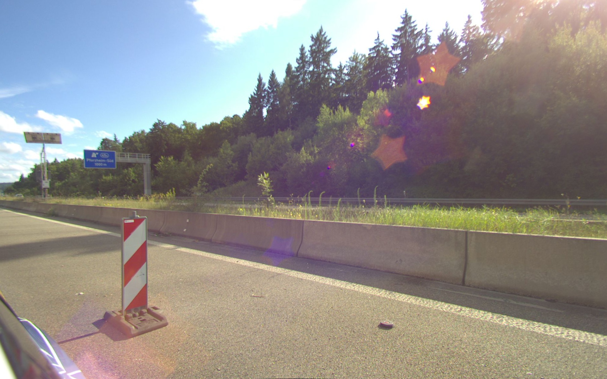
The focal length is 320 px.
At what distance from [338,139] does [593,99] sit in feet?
62.4

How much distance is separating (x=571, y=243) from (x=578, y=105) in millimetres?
21090

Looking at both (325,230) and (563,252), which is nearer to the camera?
(563,252)

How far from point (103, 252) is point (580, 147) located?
27.9 meters

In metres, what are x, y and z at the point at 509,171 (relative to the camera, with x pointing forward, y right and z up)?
(24.13, 16.09, 1.25)

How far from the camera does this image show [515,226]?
507 cm

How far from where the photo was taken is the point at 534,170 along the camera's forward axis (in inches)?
848

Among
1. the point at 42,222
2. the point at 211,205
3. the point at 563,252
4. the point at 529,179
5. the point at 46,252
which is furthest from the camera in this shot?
the point at 529,179

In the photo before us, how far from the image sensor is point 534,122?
22075mm

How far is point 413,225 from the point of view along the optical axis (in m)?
5.74

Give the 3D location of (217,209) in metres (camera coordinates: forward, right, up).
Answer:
(11.03, -2.86, -0.73)

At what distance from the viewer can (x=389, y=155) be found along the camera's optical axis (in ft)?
88.8

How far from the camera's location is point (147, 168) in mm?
60153

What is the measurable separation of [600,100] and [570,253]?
69.1 ft

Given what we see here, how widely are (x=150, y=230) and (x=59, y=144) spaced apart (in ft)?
88.0

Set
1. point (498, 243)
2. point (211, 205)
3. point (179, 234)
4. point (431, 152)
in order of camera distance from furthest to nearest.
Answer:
point (431, 152)
point (211, 205)
point (179, 234)
point (498, 243)

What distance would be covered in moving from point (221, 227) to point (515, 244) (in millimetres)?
7337

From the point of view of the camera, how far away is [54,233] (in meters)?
12.5

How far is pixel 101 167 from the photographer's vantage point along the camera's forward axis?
54.1m

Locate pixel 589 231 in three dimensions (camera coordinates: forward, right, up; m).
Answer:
(4.54, 4.19, -0.60)

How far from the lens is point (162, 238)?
10484mm

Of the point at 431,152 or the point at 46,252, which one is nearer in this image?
the point at 46,252

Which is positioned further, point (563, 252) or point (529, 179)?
point (529, 179)
